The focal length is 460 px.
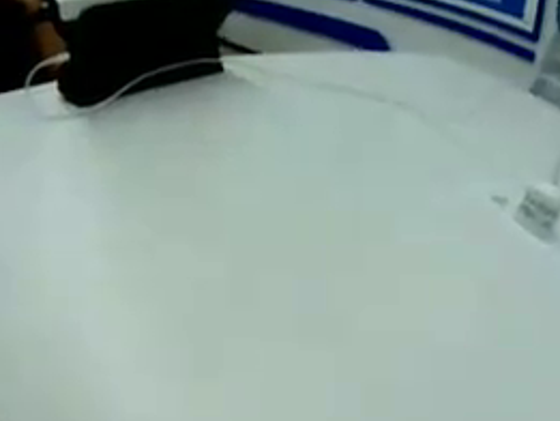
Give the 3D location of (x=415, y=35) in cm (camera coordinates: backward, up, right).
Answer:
(-245.1, 103.2, 82.6)

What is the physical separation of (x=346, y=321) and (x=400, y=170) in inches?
8.11

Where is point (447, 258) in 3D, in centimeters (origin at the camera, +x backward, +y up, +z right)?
(-29.6, -3.0, 11.7)

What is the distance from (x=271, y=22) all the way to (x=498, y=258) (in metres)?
3.658

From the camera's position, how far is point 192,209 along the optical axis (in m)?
0.309

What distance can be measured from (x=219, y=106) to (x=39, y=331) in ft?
1.148

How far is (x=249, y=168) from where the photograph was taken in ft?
1.213

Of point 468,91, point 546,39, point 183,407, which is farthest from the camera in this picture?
point 546,39

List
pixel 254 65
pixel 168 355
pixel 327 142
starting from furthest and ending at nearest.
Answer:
pixel 254 65, pixel 327 142, pixel 168 355

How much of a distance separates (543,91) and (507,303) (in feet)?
5.821

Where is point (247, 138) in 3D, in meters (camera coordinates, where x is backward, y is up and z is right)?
(-0.424, 0.068, -0.029)

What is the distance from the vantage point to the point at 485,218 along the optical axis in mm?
353

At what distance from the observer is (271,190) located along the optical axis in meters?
0.344

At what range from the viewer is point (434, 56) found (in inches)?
37.73

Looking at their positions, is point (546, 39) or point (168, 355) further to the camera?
point (546, 39)

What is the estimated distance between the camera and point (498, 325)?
246mm

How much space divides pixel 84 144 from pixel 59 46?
58.3cm

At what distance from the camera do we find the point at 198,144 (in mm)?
401

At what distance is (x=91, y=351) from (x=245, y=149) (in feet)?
0.816

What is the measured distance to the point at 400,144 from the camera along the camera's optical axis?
1.503 ft

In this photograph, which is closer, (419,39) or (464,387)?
(464,387)

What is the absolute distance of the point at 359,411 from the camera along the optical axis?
7.37 inches

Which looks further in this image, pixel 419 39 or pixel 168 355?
pixel 419 39
